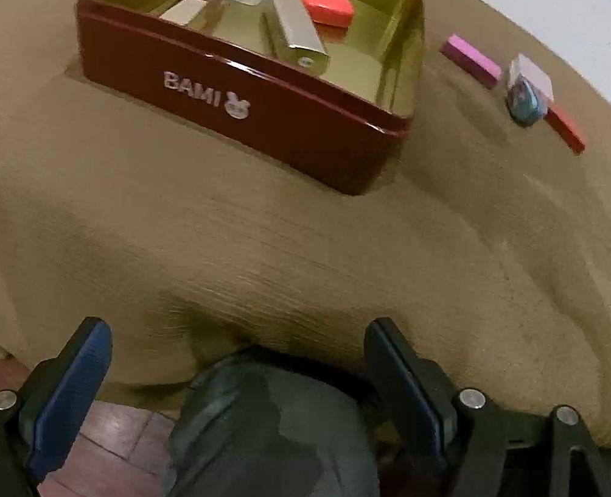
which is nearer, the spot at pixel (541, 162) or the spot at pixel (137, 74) the spot at pixel (137, 74)
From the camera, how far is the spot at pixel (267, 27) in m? about 0.232 m
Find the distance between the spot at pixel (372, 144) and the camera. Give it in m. about 0.159 m
